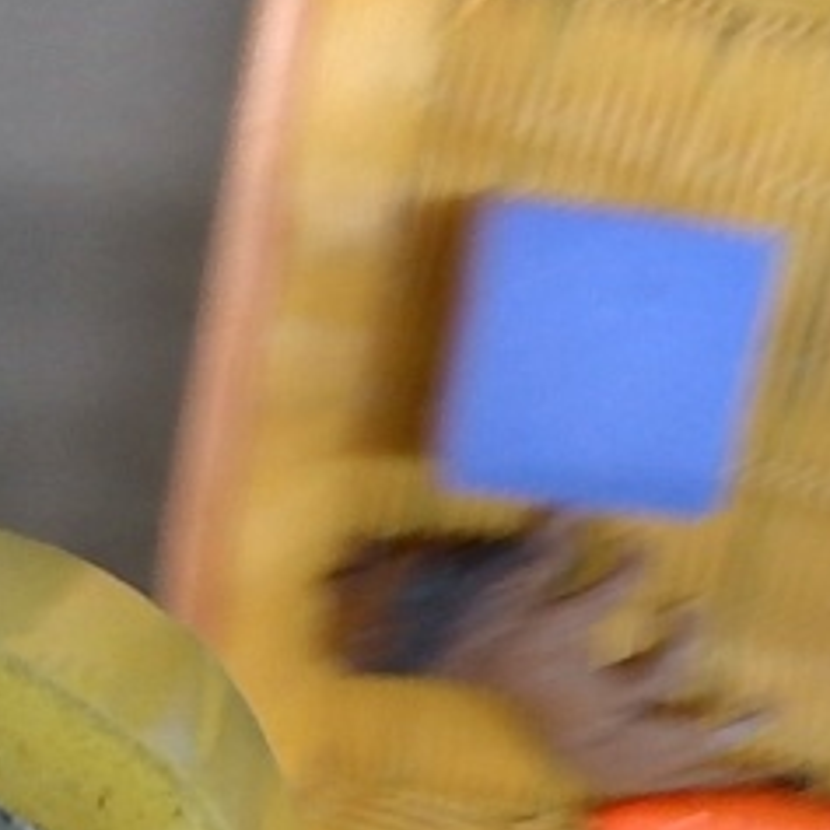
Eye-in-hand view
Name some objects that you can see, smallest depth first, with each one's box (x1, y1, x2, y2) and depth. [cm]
blue cube: [434, 200, 781, 518]; 28.5 cm
brown toy figure: [329, 518, 763, 798]; 33.3 cm

